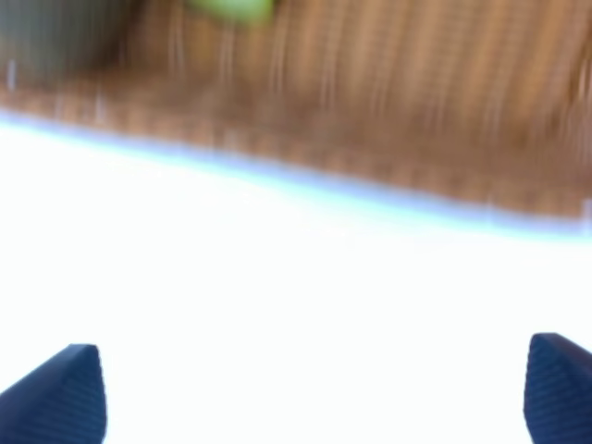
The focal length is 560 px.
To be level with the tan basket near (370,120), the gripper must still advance 6 in.
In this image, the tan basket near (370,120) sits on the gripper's right.
